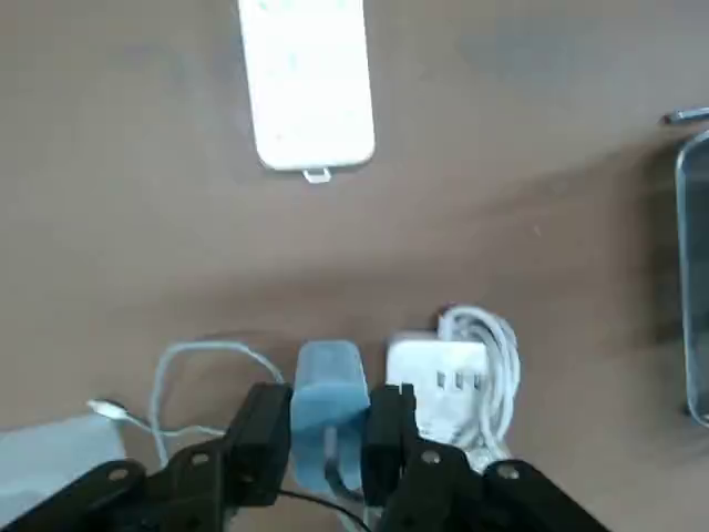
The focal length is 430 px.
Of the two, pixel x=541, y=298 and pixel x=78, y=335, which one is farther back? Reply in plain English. Pixel x=541, y=298, it's more distant.
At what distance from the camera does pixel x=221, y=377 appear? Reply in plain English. Depth: 324 mm.
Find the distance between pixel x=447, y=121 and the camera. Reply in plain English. That's 330 mm.
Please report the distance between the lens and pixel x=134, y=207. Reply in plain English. I'd estimate 295 mm.
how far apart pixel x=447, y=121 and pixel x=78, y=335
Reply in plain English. ~313 mm
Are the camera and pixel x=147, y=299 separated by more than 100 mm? Yes
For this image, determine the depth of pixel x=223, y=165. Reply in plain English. That's 303 mm.
